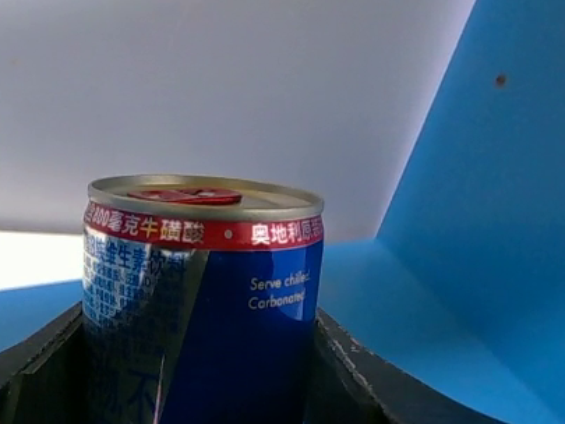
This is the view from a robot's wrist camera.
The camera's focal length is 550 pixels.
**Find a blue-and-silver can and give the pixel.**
(197, 357)

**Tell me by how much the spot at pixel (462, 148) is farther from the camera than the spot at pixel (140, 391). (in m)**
0.220

